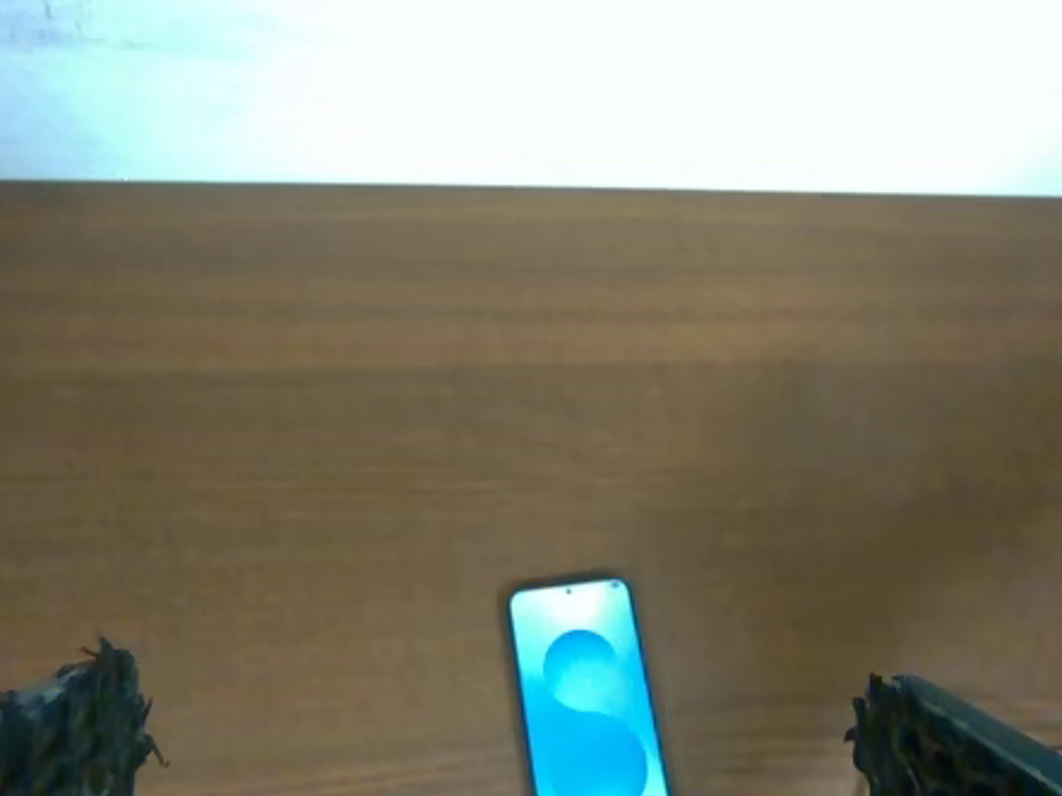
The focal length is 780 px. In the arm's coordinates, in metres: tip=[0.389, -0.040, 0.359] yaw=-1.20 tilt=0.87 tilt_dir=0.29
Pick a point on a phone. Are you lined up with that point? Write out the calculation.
Phone: at (580, 669)
Going straight down, the gripper lands at: (441, 762)
Offset right in the picture ~ 0.078 m
Offset up in the picture ~ 0.051 m
Picture right, in the arm's axes = (cos(yaw), sin(yaw)) = (cos(-1.20), sin(-1.20)) = (0.362, -0.932)
Picture up, in the arm's axes = (-sin(yaw), cos(yaw)) = (0.932, 0.362)
Move = offset right * picture right + offset up * picture up = 0.078 * (0.362, -0.932) + 0.051 * (0.932, 0.362) = (0.076, -0.054) m
Target = tip + move = (0.389, -0.040) + (0.076, -0.054) = (0.465, -0.094) m
Distance to move = sqrt(0.076**2 + (-0.054)**2) = 0.093 m
Lined up (within 0.02 m)? 0.093 >= 0.02, so no
